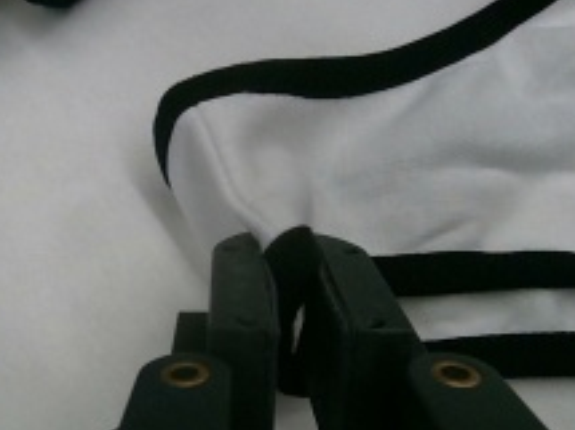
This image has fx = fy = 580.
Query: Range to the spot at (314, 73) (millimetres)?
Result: Depth: 131 mm.
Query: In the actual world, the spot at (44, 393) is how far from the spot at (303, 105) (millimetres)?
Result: Roughly 77 mm in a straight line.
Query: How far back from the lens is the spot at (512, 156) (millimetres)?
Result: Around 126 mm.
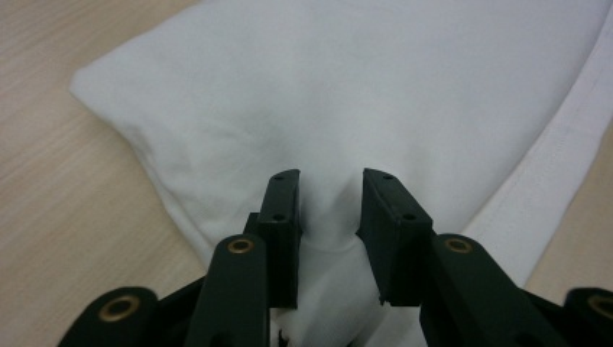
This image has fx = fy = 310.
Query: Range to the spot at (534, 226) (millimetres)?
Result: Depth: 115 mm.
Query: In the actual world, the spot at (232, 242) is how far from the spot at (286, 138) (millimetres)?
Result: Roughly 62 mm in a straight line.
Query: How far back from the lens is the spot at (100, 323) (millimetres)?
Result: Around 54 mm.
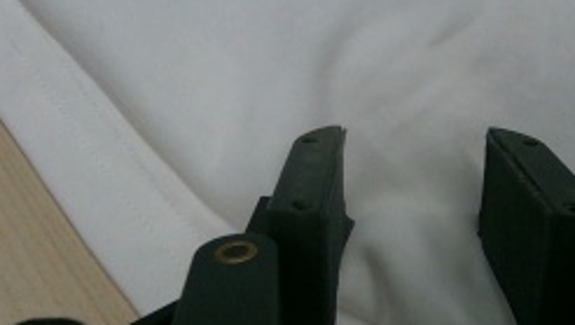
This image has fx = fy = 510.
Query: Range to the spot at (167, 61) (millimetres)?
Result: Depth: 122 mm.
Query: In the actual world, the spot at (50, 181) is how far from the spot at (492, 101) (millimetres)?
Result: Roughly 100 mm in a straight line.
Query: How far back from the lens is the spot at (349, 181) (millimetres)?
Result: Around 100 mm.
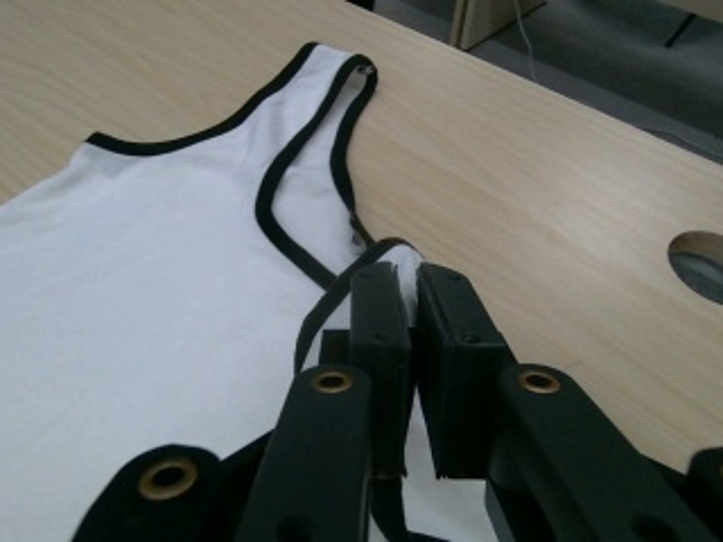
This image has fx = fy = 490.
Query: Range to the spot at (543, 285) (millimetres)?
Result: Depth: 240 mm.
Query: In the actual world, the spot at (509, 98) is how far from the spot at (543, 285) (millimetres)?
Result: Roughly 159 mm in a straight line.
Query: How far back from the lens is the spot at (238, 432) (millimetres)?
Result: Around 189 mm.
